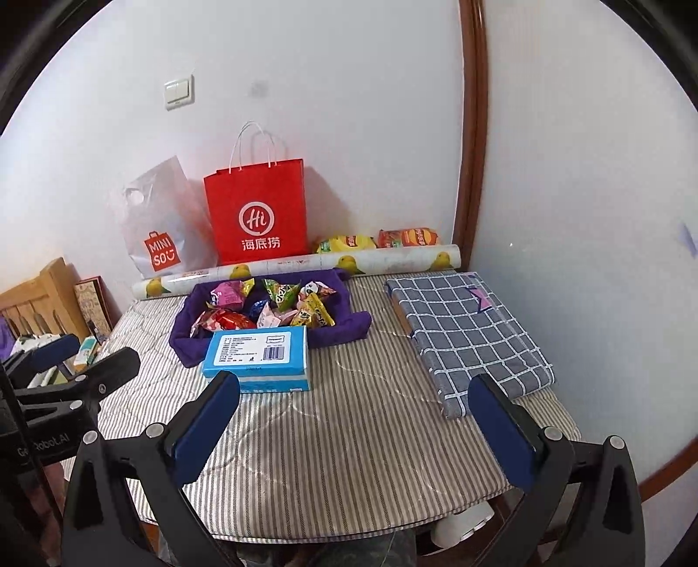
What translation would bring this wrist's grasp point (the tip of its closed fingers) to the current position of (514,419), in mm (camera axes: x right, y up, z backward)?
(53, -5, 56)

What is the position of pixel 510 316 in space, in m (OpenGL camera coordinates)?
(0.315, -0.040, -0.478)

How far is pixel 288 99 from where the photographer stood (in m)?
0.521

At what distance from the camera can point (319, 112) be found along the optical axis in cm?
55.8

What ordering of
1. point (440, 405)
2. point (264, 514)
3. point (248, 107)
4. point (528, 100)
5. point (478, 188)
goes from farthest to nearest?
point (478, 188)
point (248, 107)
point (528, 100)
point (440, 405)
point (264, 514)

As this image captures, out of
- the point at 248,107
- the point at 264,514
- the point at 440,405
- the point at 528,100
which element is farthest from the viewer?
the point at 248,107

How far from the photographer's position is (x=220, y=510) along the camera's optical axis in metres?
0.214

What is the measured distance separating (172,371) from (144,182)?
40.1cm

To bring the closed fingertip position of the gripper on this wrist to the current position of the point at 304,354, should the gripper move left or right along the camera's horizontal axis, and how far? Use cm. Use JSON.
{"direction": "left", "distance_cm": 7.1}

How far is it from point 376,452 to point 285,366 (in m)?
0.165

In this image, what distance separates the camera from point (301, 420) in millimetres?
335

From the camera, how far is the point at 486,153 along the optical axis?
2.027 ft

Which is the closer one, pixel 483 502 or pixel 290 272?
pixel 483 502

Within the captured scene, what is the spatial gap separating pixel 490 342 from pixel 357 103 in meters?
0.635

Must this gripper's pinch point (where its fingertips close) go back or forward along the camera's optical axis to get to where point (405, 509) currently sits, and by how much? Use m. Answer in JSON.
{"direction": "forward", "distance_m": 0.105}

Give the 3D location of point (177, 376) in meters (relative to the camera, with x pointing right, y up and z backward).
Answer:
(-0.308, -0.140, -0.380)

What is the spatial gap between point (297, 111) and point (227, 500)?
0.776 meters

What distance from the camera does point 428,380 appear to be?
0.393m

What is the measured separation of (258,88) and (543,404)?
0.897 meters

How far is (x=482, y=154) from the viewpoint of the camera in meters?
0.625

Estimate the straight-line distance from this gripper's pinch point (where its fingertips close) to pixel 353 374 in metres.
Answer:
0.292

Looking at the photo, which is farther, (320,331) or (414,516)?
(320,331)

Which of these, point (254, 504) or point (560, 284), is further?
point (560, 284)

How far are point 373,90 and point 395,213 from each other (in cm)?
36.3

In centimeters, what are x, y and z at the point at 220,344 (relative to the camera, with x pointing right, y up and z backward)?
(-20.6, -7.4, -37.2)

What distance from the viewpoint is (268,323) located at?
0.450 m

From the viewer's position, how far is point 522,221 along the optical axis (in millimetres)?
542
